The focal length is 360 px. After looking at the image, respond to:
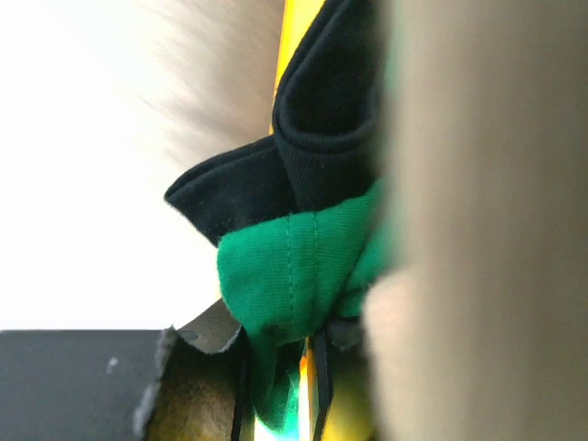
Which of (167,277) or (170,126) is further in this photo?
(167,277)

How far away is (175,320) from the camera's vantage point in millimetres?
176

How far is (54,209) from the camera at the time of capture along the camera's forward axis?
0.131m

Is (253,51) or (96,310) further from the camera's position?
(96,310)

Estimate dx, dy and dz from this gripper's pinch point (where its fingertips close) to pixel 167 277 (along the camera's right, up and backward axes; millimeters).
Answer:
(-54, -6, -14)

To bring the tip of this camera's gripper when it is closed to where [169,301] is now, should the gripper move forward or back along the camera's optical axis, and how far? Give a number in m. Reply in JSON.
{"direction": "forward", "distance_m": 0.020}

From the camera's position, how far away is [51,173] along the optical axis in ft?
0.411

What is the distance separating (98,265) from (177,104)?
7.4cm

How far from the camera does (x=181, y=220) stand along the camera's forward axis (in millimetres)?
152

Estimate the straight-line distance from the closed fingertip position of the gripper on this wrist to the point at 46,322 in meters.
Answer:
0.105

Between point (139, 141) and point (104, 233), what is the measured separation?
0.134 feet

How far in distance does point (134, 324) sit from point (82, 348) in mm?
152

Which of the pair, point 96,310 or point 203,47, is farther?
point 96,310

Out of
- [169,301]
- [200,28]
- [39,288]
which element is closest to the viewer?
[200,28]

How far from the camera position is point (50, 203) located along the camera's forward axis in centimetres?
13.0

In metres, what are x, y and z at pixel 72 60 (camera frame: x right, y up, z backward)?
(-0.070, 0.051, -0.112)

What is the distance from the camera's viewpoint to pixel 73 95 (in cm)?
11.6

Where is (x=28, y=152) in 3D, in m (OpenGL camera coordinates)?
(-0.089, 0.023, -0.120)

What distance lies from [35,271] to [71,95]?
0.071 metres

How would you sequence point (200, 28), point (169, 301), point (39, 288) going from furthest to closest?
1. point (169, 301)
2. point (39, 288)
3. point (200, 28)

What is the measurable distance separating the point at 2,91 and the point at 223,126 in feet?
0.227

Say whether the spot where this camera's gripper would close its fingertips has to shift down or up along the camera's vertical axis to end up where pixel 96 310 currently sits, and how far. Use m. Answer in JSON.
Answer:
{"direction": "down", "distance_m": 0.021}

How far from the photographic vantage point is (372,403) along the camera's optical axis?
3.0 centimetres

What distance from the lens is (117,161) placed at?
0.131m

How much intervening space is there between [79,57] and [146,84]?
21mm

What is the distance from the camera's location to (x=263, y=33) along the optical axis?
0.128 m

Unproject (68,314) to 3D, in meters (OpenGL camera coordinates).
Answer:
(-0.097, -0.040, -0.154)
